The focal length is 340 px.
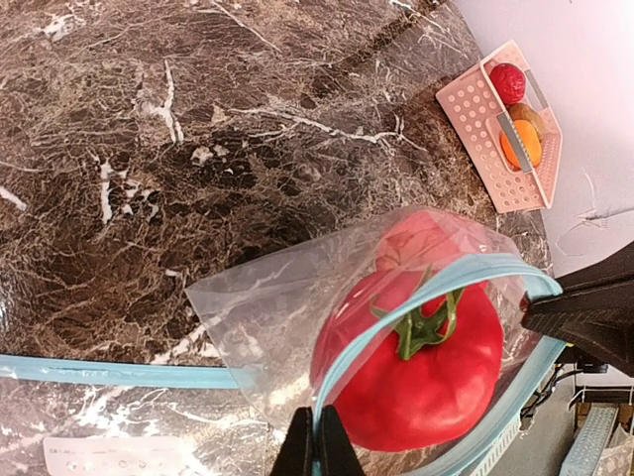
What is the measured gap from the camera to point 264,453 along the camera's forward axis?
20.5cm

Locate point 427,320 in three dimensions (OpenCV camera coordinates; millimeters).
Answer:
(41, 28, 109)

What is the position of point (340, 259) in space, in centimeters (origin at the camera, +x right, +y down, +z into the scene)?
(2.4, 1.5, 26.0)

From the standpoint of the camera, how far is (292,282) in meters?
0.237

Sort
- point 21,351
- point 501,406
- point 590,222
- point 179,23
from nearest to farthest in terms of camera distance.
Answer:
point 501,406, point 21,351, point 179,23, point 590,222

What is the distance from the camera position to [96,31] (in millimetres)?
186

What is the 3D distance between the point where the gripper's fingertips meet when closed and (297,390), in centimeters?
14.0

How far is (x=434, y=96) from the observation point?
0.399 m

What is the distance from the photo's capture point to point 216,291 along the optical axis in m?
0.210

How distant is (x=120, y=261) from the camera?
0.595 feet

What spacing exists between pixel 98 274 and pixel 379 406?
16.7 cm

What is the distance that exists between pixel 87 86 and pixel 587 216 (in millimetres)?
809

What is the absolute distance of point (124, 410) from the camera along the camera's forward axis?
164mm

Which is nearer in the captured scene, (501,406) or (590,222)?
(501,406)

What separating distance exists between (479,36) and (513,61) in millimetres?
181

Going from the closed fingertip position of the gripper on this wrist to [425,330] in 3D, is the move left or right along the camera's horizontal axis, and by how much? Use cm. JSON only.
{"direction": "right", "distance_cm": 3.7}

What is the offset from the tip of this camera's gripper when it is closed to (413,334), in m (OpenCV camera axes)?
(0.033, -0.022, 0.016)

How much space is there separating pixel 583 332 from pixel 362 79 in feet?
1.007

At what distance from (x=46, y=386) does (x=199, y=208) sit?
15.0cm

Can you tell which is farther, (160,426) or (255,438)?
(255,438)

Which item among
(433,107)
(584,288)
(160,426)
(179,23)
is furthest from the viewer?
(433,107)

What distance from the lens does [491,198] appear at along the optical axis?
0.426 m

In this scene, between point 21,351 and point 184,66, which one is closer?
point 21,351

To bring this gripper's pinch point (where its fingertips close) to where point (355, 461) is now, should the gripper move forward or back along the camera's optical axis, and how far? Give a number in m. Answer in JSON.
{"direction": "back", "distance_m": 0.030}

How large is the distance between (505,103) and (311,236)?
48.9 centimetres

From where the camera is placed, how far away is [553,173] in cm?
42.1

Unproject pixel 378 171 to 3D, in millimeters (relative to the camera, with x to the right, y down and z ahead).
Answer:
(66, -64, 311)
